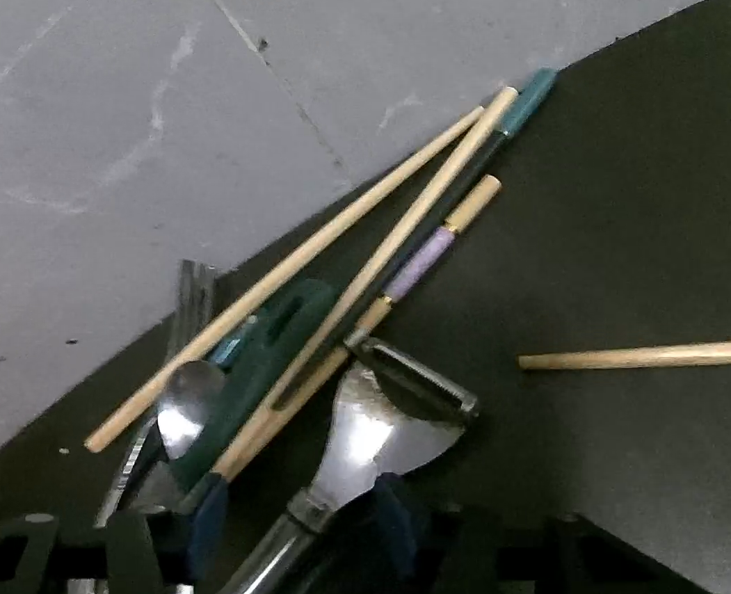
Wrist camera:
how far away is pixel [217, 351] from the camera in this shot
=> 8.1 inches
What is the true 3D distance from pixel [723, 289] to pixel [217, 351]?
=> 7.7 inches
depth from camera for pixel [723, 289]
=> 5.8 inches
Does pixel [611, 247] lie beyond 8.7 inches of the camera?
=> no
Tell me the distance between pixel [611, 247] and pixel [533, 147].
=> 2.2 inches
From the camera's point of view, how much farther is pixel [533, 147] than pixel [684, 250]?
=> 1.7 inches
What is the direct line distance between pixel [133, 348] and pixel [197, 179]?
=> 3.9 inches
